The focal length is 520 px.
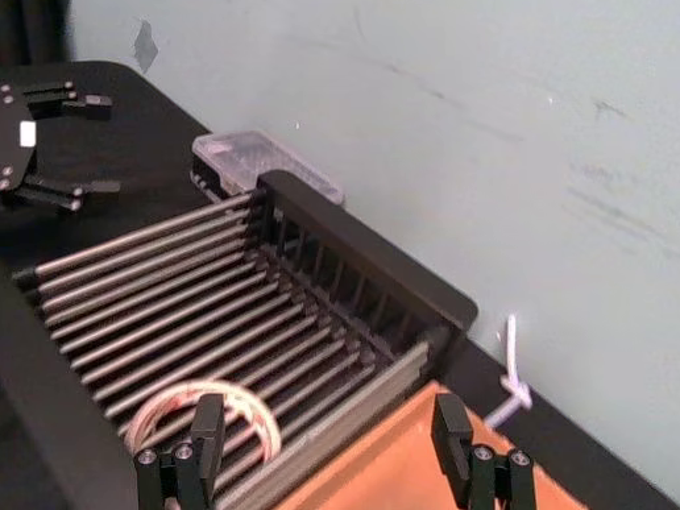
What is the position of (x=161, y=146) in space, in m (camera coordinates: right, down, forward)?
(-0.221, -0.134, 0.631)

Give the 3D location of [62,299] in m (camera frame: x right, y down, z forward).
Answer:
(-0.192, 0.031, 0.348)

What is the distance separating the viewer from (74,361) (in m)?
0.35

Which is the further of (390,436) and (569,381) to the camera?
(569,381)

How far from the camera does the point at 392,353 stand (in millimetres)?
404

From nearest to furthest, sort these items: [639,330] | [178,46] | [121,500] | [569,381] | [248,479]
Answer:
1. [121,500]
2. [248,479]
3. [639,330]
4. [569,381]
5. [178,46]

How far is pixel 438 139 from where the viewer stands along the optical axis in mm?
439

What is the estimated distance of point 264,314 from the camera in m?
0.43

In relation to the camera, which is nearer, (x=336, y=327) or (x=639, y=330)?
(x=639, y=330)

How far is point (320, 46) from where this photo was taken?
19.89 inches

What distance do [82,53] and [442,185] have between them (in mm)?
822

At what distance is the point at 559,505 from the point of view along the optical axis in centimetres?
32.2

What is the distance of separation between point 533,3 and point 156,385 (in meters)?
0.36

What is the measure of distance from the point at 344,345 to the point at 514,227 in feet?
0.53

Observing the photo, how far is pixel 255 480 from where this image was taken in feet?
0.80

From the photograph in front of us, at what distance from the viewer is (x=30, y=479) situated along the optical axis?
0.29 m

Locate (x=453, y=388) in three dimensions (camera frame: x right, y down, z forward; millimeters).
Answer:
(90, 106, 417)

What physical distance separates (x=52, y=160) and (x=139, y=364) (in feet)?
1.04

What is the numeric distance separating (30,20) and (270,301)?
0.78 m

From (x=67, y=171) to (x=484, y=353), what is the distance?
46.4 centimetres

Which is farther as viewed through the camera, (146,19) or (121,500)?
(146,19)

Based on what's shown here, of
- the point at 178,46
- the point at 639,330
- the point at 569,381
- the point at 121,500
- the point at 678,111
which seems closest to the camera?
the point at 121,500

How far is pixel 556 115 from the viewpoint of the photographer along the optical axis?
364 mm
